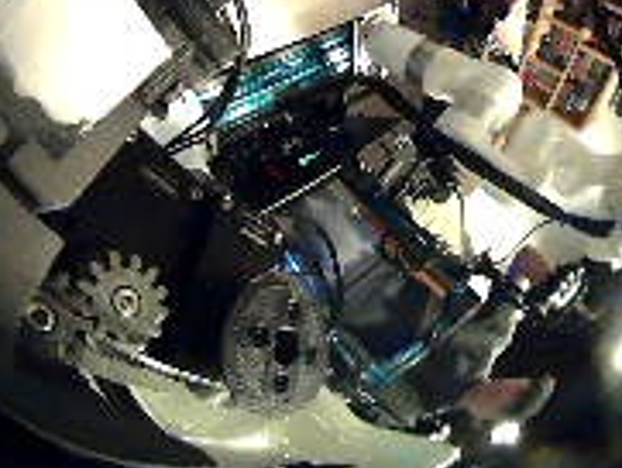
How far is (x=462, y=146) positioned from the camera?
1.175 ft

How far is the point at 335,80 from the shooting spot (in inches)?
19.09

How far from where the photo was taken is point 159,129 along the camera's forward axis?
1.075 ft

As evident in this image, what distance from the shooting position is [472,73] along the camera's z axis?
0.328 metres

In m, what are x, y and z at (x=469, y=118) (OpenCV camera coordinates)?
(0.242, -0.137, 0.347)

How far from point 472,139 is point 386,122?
0.190 meters

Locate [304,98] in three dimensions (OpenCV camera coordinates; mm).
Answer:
(-12, -257, 476)

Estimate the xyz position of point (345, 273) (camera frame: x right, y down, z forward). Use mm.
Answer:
(97, 120, 857)

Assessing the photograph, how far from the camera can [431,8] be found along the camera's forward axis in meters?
1.371

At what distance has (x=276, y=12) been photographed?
0.209 meters

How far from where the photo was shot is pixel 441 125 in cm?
37.4

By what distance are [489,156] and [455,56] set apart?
0.575ft

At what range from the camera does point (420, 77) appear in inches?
14.87

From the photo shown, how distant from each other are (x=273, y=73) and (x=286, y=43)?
0.148 m

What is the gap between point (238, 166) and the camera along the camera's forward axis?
620mm

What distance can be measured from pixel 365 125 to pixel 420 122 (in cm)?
12.1
